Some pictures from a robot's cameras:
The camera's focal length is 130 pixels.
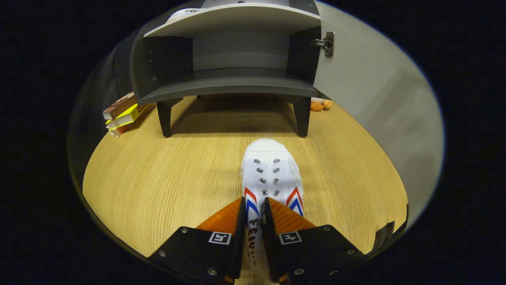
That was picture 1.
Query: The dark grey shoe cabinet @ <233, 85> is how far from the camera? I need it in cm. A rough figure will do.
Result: 18 cm
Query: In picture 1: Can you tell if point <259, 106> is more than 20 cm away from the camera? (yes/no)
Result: yes
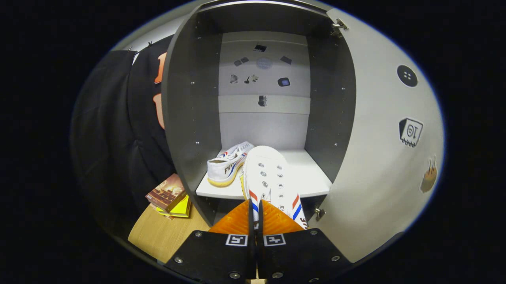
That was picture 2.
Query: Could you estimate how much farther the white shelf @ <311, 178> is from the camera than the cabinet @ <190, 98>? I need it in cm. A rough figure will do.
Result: 8 cm
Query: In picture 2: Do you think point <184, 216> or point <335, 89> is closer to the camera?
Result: point <335, 89>
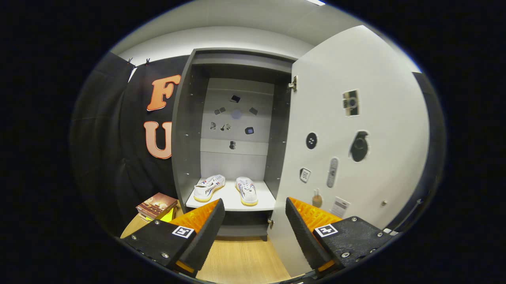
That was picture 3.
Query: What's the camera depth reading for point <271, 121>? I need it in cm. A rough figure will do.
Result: 64 cm
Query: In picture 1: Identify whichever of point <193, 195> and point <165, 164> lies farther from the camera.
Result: point <165, 164>
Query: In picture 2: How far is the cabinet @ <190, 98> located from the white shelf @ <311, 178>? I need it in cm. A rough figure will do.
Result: 38 cm
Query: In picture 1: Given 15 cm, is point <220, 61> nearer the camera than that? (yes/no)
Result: no
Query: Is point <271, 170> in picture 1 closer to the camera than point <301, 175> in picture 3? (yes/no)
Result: yes
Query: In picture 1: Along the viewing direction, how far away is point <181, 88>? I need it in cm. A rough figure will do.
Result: 18 cm
